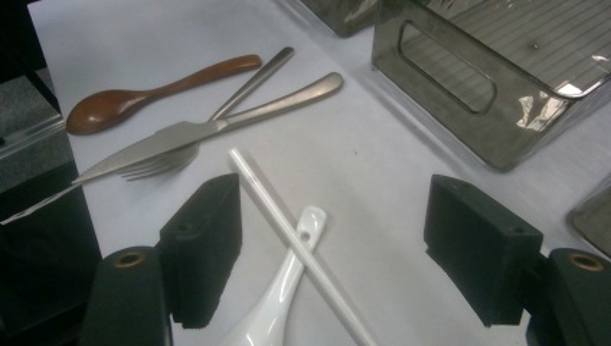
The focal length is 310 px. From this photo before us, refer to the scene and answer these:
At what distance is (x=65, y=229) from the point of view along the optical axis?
280 mm

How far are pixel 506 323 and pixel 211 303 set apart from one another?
0.07 m

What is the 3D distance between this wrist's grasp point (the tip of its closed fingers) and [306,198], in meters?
0.11

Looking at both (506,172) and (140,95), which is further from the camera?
(140,95)

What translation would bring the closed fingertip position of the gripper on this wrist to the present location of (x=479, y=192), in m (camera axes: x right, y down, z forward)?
(0.039, -0.001, -0.027)

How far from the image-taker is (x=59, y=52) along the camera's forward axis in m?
0.33

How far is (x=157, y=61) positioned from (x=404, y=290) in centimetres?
30.2

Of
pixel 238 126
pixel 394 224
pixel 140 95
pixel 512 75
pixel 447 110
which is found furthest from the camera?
pixel 140 95

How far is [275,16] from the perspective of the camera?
334mm

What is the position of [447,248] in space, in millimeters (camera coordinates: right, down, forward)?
(40, 21, 87)

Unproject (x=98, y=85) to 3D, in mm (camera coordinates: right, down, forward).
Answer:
(-199, -84, 300)

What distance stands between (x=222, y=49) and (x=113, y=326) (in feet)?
1.01

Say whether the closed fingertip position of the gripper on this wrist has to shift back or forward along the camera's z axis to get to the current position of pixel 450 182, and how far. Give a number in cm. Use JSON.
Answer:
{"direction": "back", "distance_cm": 2.1}

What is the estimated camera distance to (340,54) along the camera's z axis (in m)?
0.30

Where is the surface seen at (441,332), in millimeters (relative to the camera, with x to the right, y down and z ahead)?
(77, 89, 175)

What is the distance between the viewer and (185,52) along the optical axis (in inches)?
12.40

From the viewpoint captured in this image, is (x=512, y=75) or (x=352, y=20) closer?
(x=512, y=75)

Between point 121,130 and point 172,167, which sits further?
point 121,130

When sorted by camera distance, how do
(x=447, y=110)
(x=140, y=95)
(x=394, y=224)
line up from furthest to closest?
(x=140, y=95) > (x=447, y=110) > (x=394, y=224)

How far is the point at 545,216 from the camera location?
0.667 ft

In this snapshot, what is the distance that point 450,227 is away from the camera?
0.282ft

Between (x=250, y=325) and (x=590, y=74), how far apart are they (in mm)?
327

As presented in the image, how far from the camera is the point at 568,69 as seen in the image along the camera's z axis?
264 mm

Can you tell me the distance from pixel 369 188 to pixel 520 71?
11.1 cm

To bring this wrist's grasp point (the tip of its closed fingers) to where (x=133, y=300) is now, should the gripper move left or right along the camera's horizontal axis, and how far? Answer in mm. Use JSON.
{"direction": "left", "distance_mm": 39}

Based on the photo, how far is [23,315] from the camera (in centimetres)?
23.9

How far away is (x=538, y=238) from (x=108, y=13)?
0.45 meters
